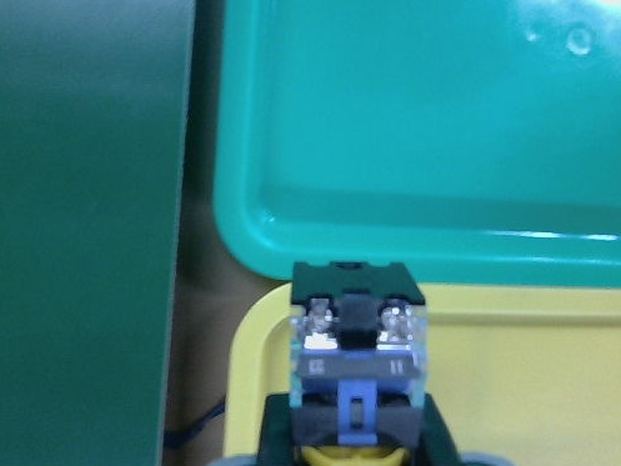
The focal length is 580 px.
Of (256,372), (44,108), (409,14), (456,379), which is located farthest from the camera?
(456,379)

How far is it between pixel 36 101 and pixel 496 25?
0.227 metres

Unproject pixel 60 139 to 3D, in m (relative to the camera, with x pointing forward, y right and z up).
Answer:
(0.203, -0.088, 0.033)

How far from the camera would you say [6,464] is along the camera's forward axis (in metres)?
0.212

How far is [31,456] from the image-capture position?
0.213 meters

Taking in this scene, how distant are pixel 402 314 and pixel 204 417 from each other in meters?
0.199

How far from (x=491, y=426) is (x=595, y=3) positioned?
24.1 cm

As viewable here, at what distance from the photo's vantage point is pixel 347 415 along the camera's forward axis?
0.127 meters

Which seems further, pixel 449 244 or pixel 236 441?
pixel 449 244

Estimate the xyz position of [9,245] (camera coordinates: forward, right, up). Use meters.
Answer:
(0.204, -0.106, -0.004)

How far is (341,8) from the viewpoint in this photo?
28.6 centimetres

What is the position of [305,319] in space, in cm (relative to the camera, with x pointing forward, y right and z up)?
(13.0, -0.1, -1.9)

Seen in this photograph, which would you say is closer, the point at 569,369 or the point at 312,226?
the point at 312,226

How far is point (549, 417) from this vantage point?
337 millimetres

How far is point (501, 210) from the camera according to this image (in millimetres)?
316

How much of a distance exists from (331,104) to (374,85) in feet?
0.079

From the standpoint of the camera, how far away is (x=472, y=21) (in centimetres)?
30.0

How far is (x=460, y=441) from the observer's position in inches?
12.89

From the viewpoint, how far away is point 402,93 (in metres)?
0.297

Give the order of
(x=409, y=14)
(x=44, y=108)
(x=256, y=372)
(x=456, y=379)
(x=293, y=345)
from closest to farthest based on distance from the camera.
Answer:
(x=293, y=345) < (x=44, y=108) < (x=256, y=372) < (x=409, y=14) < (x=456, y=379)

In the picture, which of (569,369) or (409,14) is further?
(569,369)

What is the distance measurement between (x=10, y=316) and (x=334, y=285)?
0.133m

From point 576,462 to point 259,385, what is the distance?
0.204 metres
